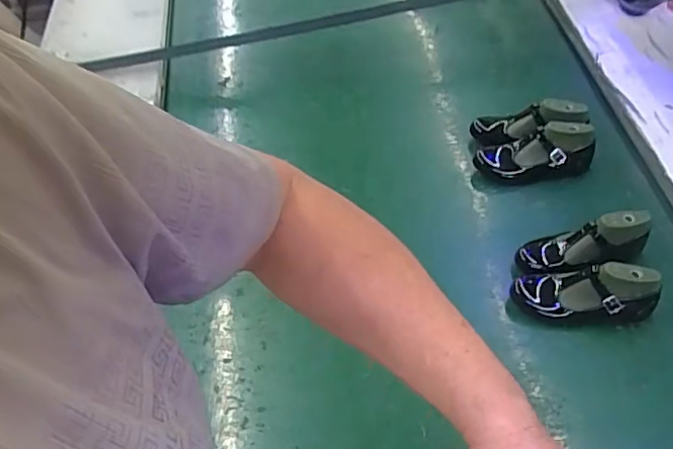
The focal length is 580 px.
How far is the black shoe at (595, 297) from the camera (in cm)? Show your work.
Edge pixels: (510, 292), (661, 292)
Real size parallel to the image plane: about 21.2 cm
Size in pixels = 661 - 510 = 151 px
Depth = focal length * real size / size in pixels = 580 * 21.2 / 151 = 81.4 cm
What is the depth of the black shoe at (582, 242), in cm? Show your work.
Edge pixels: (514, 255), (650, 232)
Real size parallel to the image plane: about 20.4 cm
Size in pixels = sqrt((650 - 514)^2 + (255 - 232)^2) = 138 px
Depth = focal length * real size / size in pixels = 580 * 20.4 / 138 = 85.7 cm
